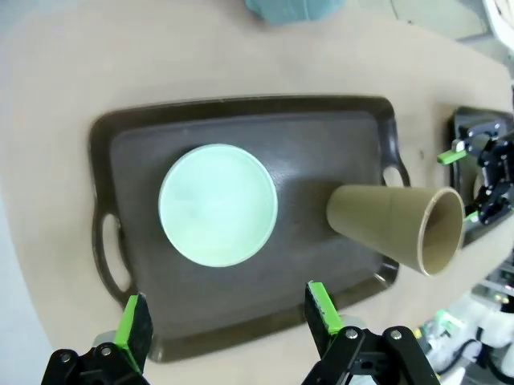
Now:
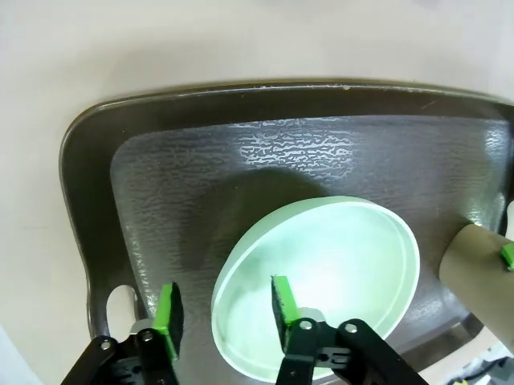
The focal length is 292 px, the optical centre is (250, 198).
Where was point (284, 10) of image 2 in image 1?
[196, 68]
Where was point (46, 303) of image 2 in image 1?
[59, 239]
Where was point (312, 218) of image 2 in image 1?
[214, 170]
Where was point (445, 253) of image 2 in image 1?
[325, 205]
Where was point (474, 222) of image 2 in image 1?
[346, 183]
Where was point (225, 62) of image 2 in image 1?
[167, 96]
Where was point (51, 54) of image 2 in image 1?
[80, 90]
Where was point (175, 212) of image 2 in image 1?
[143, 171]
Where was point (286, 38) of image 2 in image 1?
[197, 82]
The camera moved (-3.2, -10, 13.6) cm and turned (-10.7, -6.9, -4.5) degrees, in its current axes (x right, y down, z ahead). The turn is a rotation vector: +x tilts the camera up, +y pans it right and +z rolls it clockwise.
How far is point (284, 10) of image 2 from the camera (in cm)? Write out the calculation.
In image 1: (196, 68)
Lens distortion: too large to triangulate
Depth ≈ 13.8 cm
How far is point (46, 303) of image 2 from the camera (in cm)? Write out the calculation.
In image 1: (59, 239)
Lens distortion: too large to triangulate
Depth ≈ 16.6 cm
